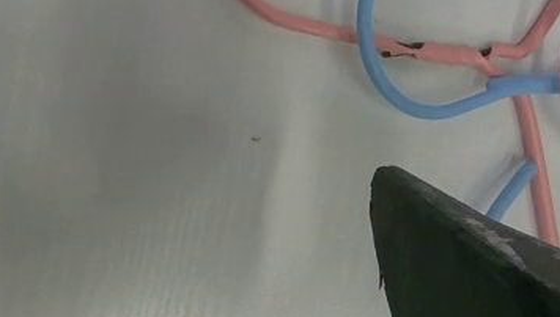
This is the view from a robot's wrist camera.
Operator: does the point at (422, 229) exceed 0.17 meters in distance from the camera
Robot: No
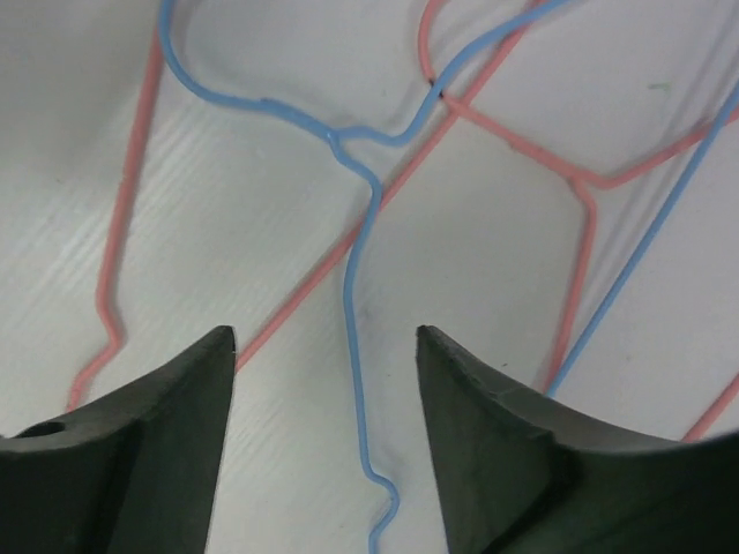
Operator: does the point at (331, 36) exceed 0.39 meters in distance from the camera
Robot: No
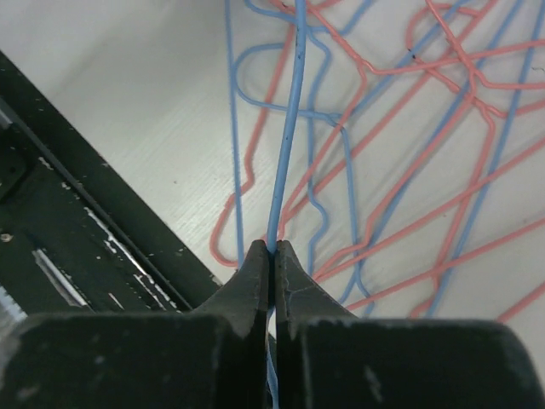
Operator: does the point at (381, 147) exceed 0.58 meters in distance from the camera
Robot: No
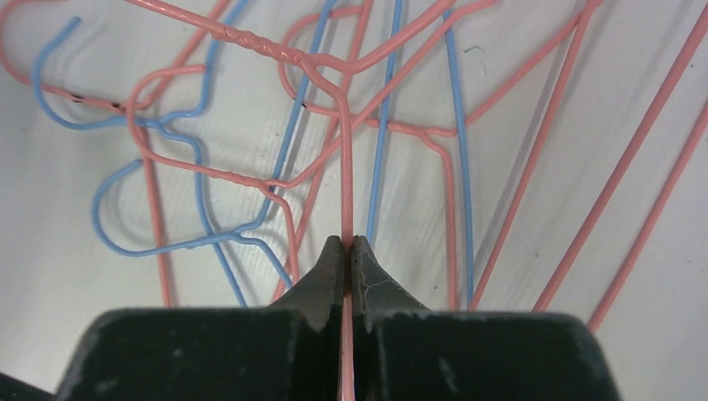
Operator: does the point at (153, 26) exceed 0.098 meters in distance from the camera
Robot: Yes
